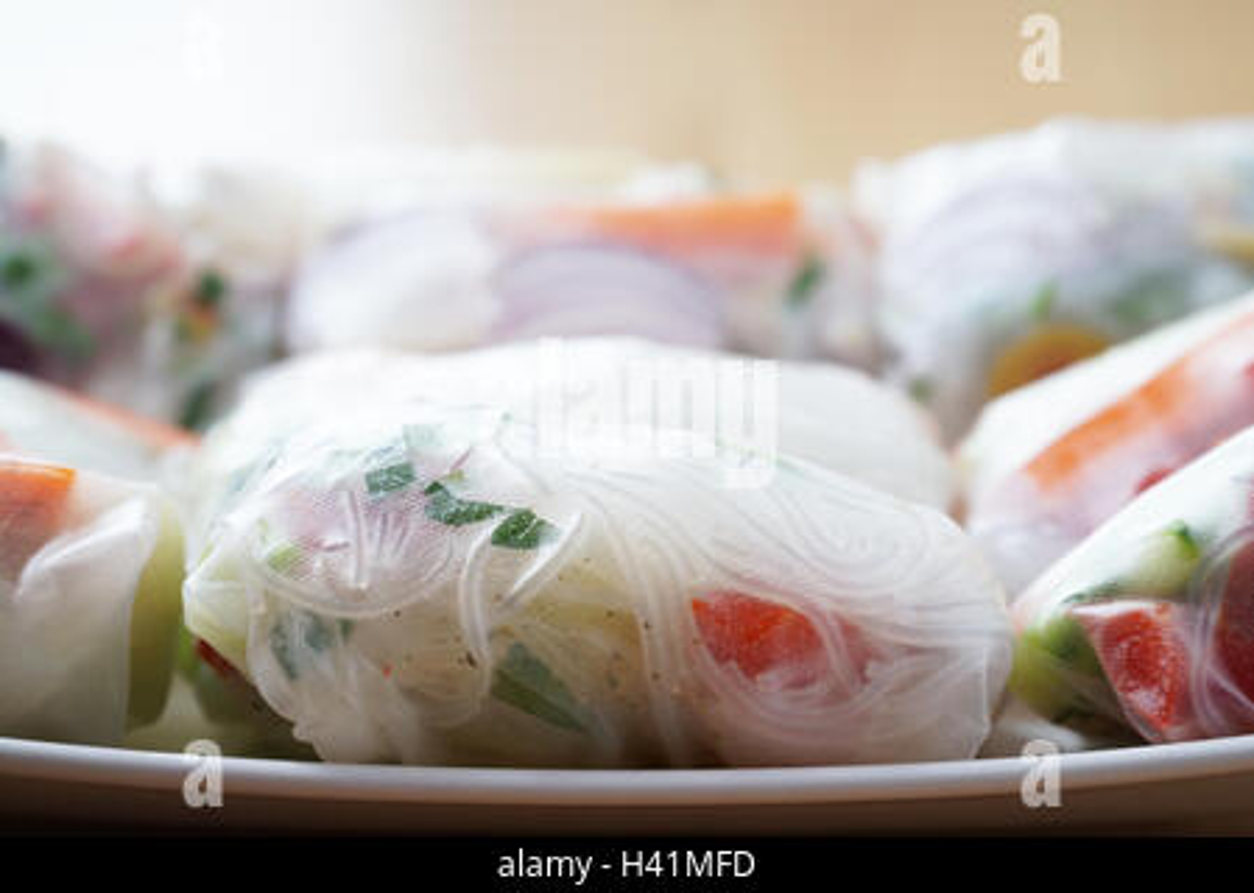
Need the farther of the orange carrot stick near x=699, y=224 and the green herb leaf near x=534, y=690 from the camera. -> the orange carrot stick
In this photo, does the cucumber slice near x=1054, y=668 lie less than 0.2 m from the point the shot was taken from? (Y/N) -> N
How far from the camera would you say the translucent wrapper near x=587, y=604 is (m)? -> 0.246 m
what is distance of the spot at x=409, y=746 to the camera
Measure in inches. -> 9.9 in
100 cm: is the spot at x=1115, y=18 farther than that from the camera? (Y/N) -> N
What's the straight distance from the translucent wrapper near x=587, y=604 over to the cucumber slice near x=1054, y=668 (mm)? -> 58 mm
